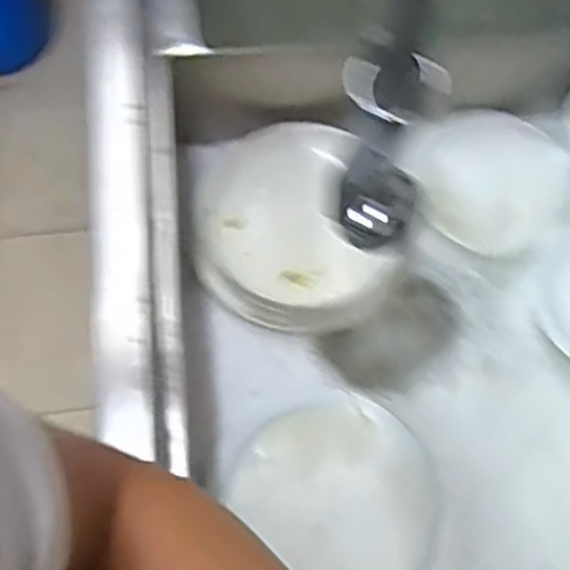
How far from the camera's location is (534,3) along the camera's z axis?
0.816 meters

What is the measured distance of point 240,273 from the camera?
0.829 meters

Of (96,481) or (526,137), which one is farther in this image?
(526,137)

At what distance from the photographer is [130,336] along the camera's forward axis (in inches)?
23.58

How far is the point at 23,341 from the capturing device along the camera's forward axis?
1.655 m

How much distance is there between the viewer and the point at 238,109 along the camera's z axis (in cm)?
85.6

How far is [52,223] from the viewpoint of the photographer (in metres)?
1.584

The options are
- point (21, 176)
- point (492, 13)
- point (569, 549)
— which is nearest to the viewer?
point (569, 549)

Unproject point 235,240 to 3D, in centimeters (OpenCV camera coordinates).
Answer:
(-5.6, -4.9, 86.0)

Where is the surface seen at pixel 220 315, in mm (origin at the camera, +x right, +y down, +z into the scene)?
(-69, 34, 820)

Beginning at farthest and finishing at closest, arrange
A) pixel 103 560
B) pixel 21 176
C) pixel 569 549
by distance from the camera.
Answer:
pixel 21 176
pixel 569 549
pixel 103 560

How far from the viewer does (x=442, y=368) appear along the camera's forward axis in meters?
0.806

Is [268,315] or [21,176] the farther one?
[21,176]

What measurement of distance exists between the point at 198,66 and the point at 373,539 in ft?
1.687

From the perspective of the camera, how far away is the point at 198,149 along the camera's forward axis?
88.2 centimetres

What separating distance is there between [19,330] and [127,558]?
1.375 meters

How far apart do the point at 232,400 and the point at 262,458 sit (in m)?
0.079

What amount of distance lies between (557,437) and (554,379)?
5.9cm

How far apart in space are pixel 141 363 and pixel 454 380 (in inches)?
14.16

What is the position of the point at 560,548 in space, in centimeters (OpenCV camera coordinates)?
(26.6, 25.5, 70.9)

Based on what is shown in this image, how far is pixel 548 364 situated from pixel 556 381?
0.020m

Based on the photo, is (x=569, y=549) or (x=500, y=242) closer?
(x=569, y=549)

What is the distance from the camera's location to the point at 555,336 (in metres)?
0.782
